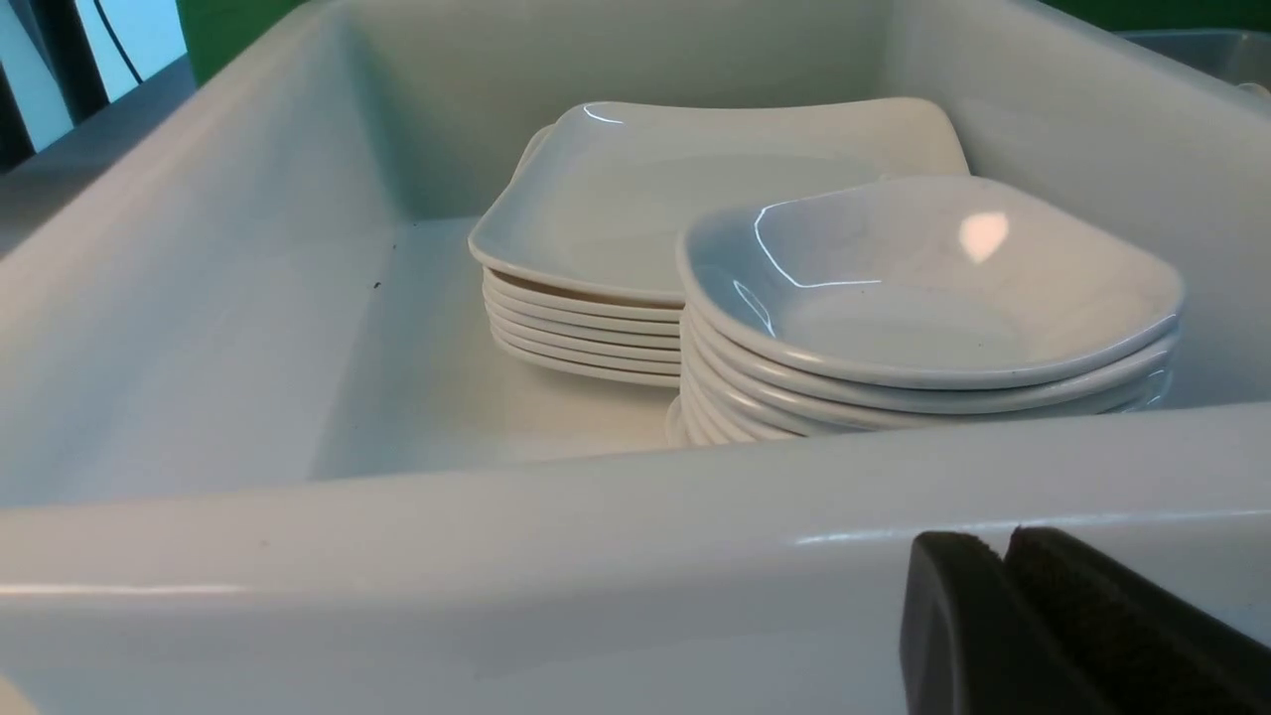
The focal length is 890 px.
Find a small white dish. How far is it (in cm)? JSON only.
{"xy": [919, 281], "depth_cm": 29.8}
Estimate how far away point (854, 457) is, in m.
0.156
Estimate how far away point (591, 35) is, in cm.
56.7
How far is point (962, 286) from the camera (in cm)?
29.2
